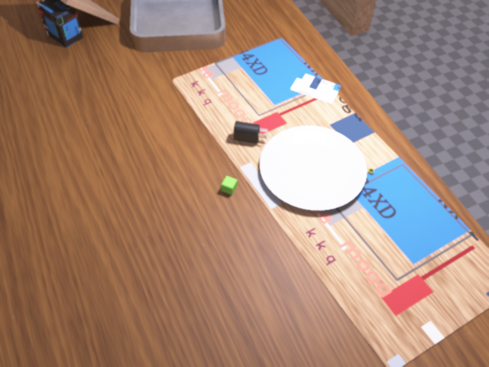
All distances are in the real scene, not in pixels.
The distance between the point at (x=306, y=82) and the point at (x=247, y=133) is 201 mm.
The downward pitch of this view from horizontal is 54°.
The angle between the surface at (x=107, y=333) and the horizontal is 0°.
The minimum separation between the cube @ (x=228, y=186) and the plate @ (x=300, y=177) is 43 mm.
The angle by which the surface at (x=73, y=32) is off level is 90°.
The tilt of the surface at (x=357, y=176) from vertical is 70°.
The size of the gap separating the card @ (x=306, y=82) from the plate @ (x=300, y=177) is 80 mm.
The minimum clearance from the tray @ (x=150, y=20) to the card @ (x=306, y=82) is 177 mm.
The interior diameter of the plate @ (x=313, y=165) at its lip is 179 mm.
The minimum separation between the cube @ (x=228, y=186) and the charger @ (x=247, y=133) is 89 mm.
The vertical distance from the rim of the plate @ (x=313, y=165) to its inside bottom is 11 mm.
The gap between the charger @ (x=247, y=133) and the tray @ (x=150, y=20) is 236 mm.
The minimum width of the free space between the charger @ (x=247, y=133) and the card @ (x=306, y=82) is 138 mm.
